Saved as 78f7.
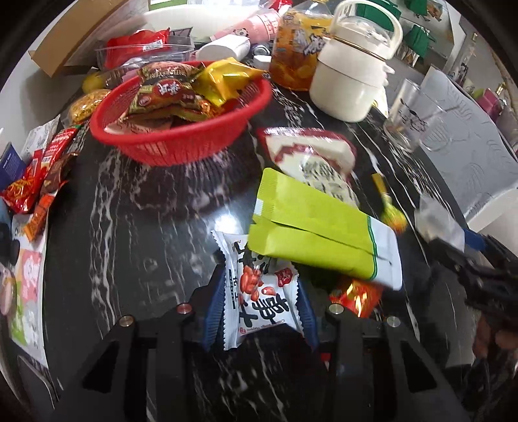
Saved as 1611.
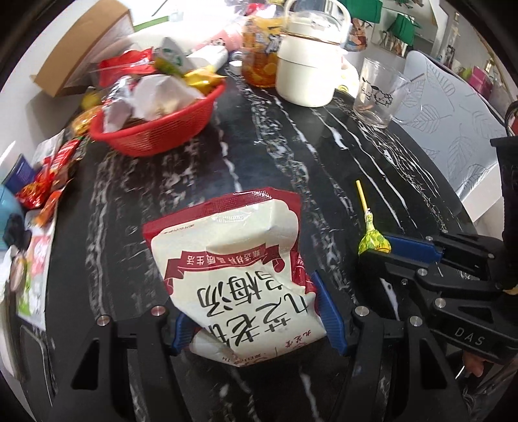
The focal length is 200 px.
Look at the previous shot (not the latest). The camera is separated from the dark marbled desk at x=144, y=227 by 139 millimeters.
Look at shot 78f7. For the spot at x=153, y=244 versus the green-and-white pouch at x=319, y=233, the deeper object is the spot at x=153, y=244.
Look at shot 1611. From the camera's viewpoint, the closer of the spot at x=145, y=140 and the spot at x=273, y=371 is the spot at x=273, y=371.
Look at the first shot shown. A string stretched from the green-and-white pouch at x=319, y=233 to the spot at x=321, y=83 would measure 231 millimeters.
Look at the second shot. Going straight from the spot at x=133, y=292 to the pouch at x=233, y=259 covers 104 millimeters.
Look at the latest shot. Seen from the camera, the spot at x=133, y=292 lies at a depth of 128 millimeters.
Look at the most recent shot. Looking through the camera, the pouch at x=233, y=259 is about 88 millimeters away.
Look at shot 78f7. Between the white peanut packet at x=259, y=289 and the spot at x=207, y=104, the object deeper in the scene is the spot at x=207, y=104.
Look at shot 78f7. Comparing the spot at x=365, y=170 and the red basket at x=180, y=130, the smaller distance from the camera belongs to the red basket at x=180, y=130.
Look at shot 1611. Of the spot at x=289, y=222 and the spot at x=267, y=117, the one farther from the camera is the spot at x=267, y=117.
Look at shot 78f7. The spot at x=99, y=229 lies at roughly 131 millimeters from the camera.
